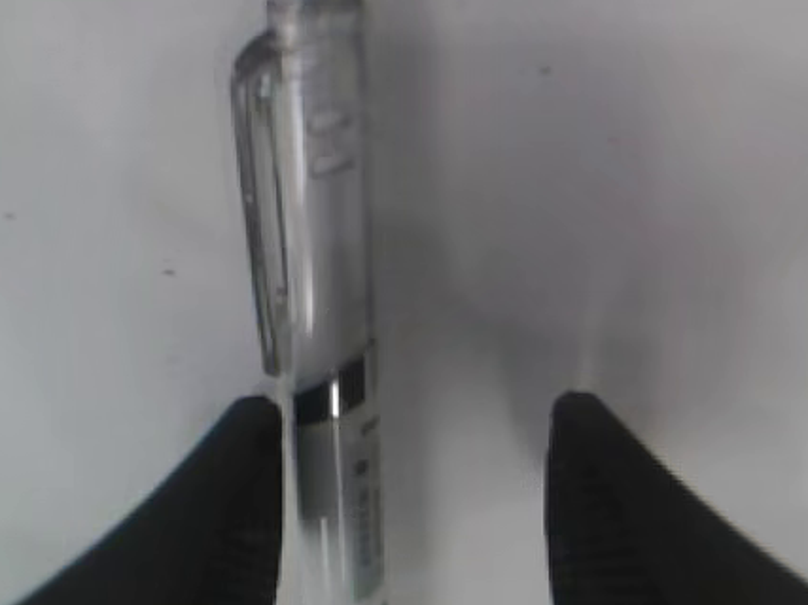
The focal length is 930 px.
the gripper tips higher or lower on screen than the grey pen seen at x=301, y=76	lower
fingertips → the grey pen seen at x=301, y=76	5.2 cm
